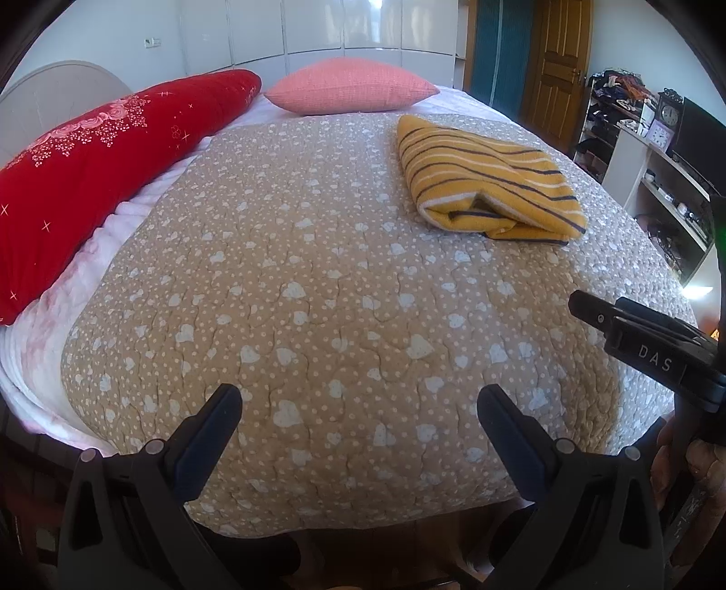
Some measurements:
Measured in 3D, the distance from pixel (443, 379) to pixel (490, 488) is 10cm.
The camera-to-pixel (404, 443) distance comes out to 15cm.
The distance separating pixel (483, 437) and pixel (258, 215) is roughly 30cm.
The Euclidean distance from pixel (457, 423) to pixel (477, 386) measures 3cm.
